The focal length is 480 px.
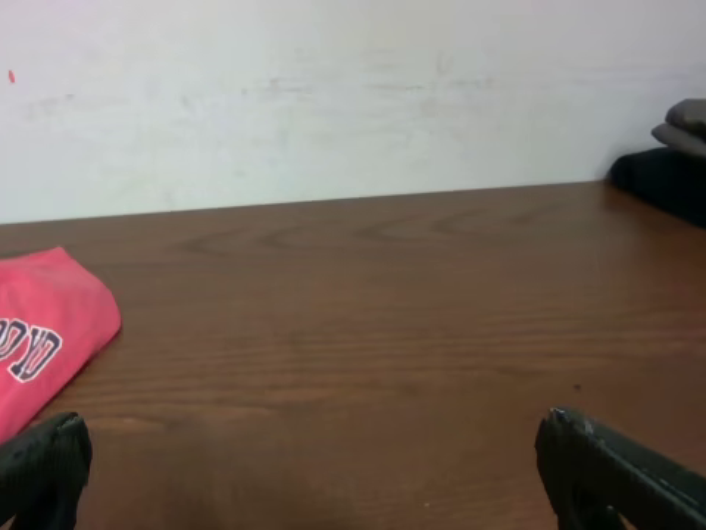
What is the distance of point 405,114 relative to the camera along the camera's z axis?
0.61m

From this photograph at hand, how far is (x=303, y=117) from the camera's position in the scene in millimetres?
577

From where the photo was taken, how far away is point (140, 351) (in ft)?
1.20

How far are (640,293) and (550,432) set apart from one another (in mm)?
441

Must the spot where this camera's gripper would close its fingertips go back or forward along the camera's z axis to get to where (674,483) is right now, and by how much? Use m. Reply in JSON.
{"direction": "back", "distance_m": 0.025}

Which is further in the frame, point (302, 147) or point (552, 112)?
point (552, 112)

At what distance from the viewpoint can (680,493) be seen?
6.7 cm

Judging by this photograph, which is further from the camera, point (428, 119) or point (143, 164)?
point (428, 119)

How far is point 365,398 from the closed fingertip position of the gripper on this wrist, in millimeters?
249

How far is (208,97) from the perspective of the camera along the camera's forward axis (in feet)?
1.77

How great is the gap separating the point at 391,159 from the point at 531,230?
19.4cm

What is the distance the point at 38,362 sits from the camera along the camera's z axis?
0.32 metres

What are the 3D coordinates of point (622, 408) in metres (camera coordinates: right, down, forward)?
(0.185, 0.099, 0.341)

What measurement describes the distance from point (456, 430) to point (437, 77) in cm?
43.8

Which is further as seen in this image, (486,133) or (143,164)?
(486,133)

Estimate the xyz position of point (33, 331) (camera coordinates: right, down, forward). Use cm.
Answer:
(-24.4, 5.1, 34.4)

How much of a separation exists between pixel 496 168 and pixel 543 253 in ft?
0.64

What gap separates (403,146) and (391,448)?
42.6 cm

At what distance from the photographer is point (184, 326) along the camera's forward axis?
39.6 centimetres

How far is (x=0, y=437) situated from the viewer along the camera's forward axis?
0.919 ft

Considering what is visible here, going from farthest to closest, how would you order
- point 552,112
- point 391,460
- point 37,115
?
1. point 552,112
2. point 37,115
3. point 391,460

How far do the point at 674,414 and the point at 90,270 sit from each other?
0.51 metres

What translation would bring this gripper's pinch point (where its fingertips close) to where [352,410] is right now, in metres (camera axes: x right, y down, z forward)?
(0.008, 0.065, 0.231)

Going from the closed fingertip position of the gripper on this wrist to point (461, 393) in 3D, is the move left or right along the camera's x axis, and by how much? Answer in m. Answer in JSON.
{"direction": "right", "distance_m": 0.085}

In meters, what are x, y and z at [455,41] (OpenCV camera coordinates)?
(0.121, -0.266, 0.578)

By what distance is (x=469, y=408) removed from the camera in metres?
0.33

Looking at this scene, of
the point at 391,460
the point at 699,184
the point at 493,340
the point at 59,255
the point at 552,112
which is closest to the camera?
the point at 391,460
